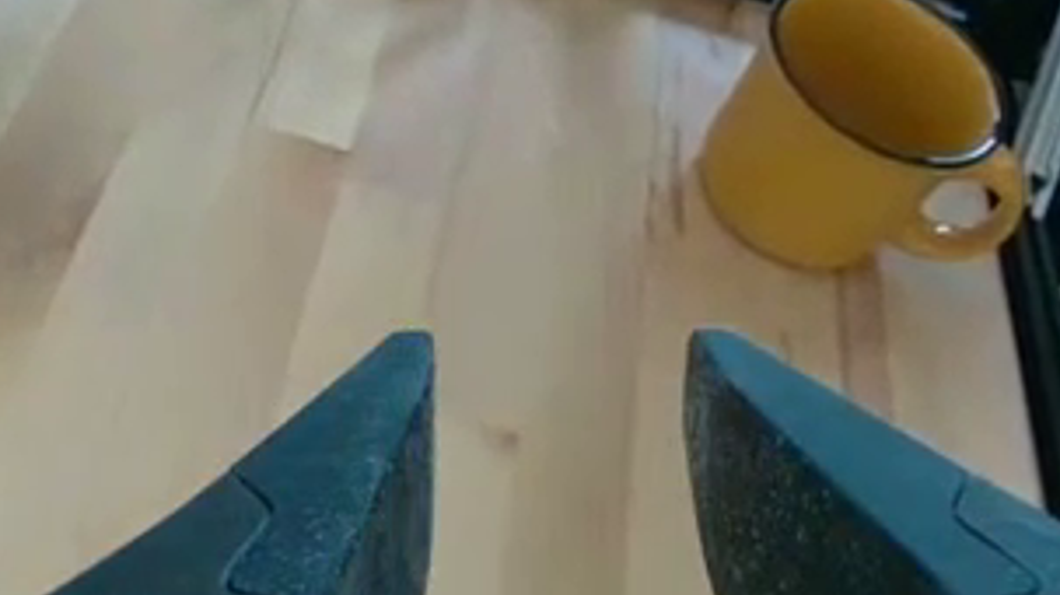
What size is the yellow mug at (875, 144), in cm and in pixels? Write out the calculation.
True size ≈ 14.1 cm
Edges: (742, 75), (1019, 218)
Size in pixels = √((1019 − 742)² + (218 − 75)²) = 312 px
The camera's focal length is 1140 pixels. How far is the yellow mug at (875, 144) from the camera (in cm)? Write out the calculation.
Distance = focal length × true size / size in pixels = 1140 × 14.1 / 312 = 51.5 cm
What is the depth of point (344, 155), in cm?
51.5
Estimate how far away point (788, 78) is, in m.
0.487
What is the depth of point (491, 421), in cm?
45.0
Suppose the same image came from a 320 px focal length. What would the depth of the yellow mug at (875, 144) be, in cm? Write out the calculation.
Distance = focal length × true size / size in pixels = 320 × 14.1 / 312 = 14.5 cm
